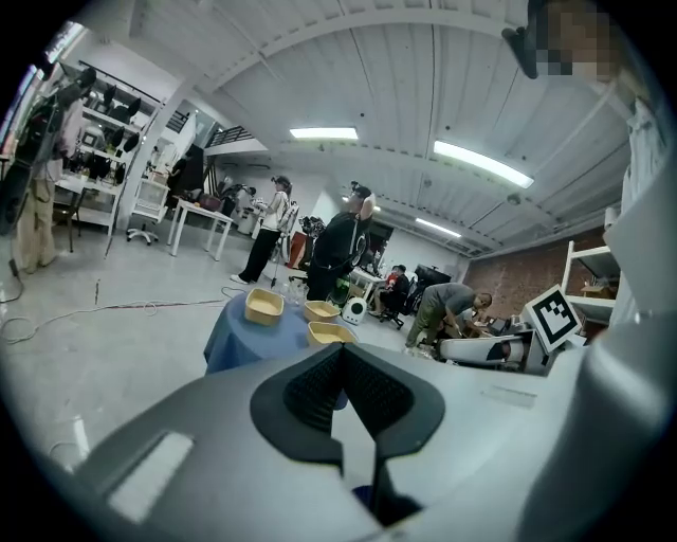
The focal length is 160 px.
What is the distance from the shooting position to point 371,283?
2.626m

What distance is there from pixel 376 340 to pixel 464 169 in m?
2.990

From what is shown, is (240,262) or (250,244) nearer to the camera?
(240,262)

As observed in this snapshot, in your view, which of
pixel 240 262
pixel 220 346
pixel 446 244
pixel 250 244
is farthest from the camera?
pixel 446 244

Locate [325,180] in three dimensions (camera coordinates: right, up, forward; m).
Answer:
(-0.472, 2.502, 4.229)

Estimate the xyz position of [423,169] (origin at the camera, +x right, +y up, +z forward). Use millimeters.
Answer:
(1373, 1646, 2268)

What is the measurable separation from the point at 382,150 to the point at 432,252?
3903 mm

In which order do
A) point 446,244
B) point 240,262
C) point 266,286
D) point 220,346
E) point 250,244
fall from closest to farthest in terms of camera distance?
point 220,346 < point 266,286 < point 240,262 < point 250,244 < point 446,244

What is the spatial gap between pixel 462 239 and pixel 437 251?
99.9 cm

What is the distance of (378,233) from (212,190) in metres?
5.995

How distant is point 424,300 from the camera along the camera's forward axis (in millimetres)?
2045

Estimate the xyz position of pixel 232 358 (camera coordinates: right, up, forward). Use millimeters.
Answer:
(-298, -247, 351)

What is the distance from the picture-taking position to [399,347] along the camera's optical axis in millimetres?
2233

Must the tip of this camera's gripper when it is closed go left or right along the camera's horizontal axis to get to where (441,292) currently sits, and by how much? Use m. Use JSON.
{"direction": "right", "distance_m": 1.319}

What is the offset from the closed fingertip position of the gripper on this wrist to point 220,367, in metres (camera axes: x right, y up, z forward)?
(-0.358, -0.236, 0.242)

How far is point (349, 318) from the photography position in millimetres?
2398

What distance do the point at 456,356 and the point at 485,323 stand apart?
3927 millimetres

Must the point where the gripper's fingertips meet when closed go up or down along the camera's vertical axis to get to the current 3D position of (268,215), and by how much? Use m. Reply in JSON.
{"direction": "up", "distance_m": 0.779}

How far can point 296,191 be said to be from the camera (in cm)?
442.4

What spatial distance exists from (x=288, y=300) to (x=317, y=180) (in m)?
4.524

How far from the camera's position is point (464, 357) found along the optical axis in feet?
0.480

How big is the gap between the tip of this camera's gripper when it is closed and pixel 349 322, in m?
2.445

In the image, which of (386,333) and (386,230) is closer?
(386,333)

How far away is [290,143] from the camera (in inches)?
122.97

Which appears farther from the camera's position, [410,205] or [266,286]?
[410,205]

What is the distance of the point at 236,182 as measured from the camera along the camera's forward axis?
16.390 ft

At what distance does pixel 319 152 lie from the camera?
317.2cm
